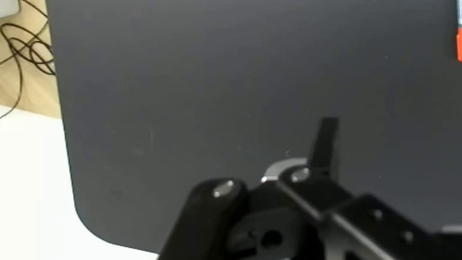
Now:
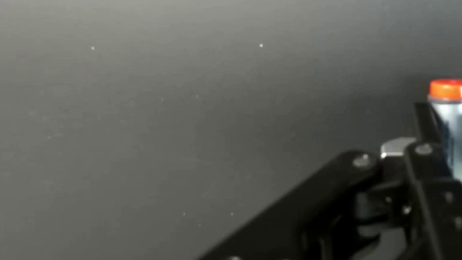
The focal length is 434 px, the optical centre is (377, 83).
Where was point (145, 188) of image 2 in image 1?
out of view
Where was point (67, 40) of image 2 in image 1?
out of view
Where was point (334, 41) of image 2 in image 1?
out of view
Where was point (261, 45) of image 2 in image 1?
out of view
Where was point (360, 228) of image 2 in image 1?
on the gripper
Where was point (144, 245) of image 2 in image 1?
[325, 23]
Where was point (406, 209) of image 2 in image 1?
on the gripper
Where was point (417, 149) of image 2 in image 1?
on the gripper
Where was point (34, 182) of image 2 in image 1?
[276, 1]
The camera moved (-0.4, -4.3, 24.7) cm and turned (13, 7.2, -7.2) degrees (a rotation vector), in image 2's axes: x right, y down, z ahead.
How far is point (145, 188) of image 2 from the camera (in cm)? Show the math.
Same point in image 1: out of view, so can't triangulate
Estimated depth ≈ 18.9 cm
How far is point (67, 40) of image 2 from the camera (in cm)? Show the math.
Same point in image 1: out of view, so can't triangulate
Estimated depth ≈ 18.2 cm
